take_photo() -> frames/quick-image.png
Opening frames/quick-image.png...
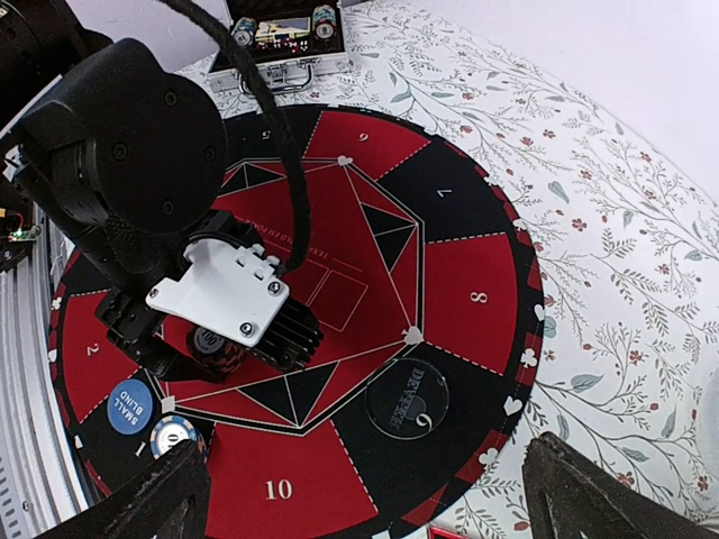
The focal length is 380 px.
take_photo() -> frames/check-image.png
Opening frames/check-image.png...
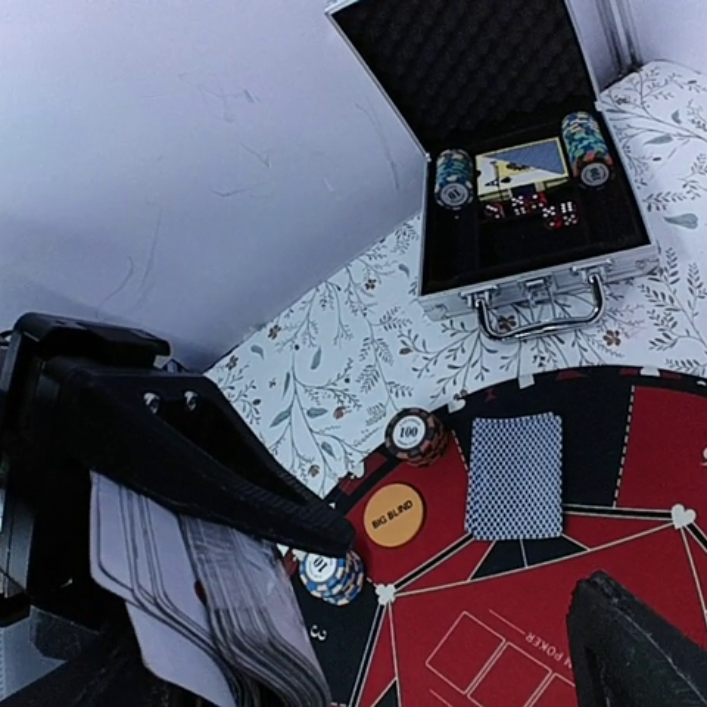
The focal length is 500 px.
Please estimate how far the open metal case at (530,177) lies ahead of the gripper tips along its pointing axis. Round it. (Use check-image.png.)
16 in
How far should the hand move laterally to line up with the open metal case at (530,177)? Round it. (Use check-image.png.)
6 in to the right
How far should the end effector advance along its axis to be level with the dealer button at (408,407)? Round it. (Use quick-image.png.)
5 in
